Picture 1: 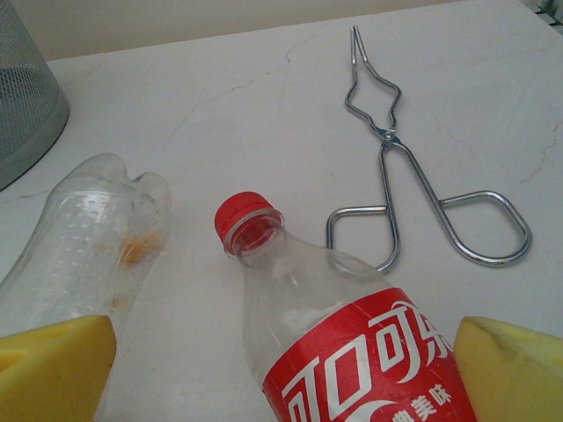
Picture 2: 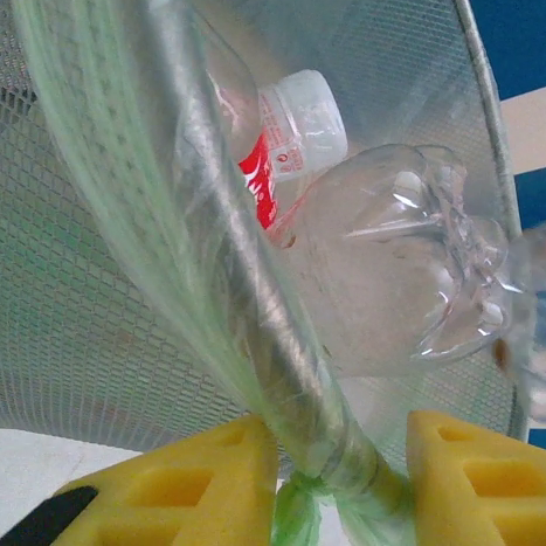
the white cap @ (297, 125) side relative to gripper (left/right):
left
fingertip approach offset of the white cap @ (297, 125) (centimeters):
18.1
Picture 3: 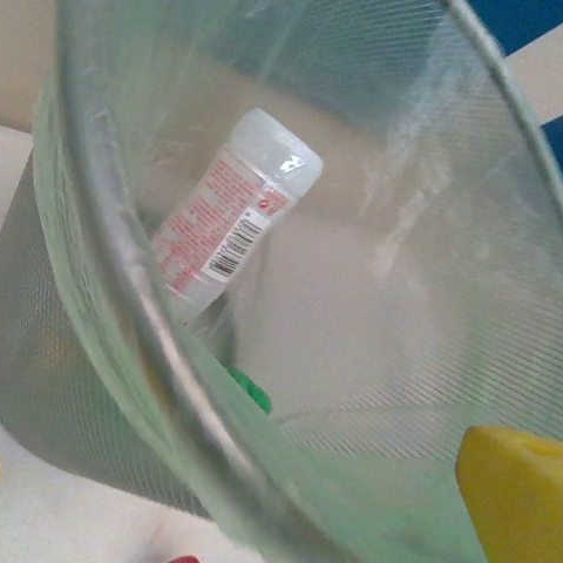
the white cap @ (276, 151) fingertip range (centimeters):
18.2
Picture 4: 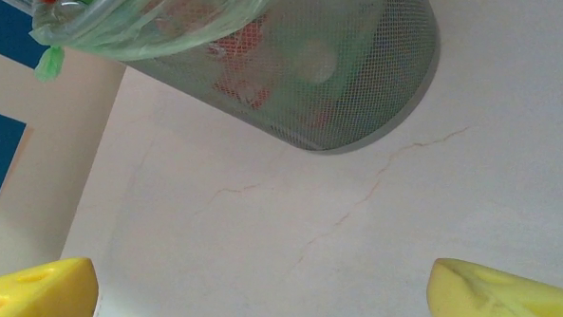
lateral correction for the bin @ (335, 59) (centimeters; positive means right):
+5.0
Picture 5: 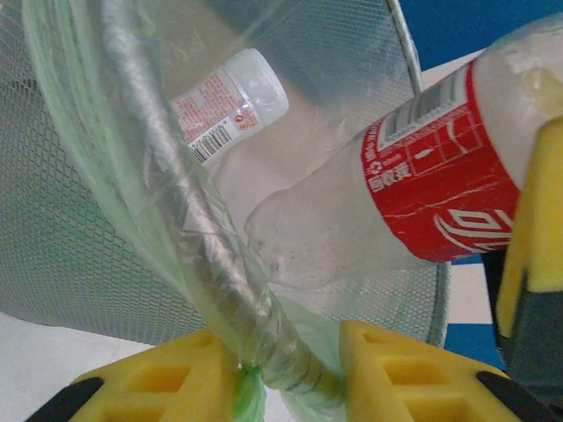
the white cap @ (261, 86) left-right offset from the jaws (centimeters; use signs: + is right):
-1.7
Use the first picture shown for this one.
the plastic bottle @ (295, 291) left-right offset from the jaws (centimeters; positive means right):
+0.4
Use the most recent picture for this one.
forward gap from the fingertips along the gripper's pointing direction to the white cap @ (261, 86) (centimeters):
17.8
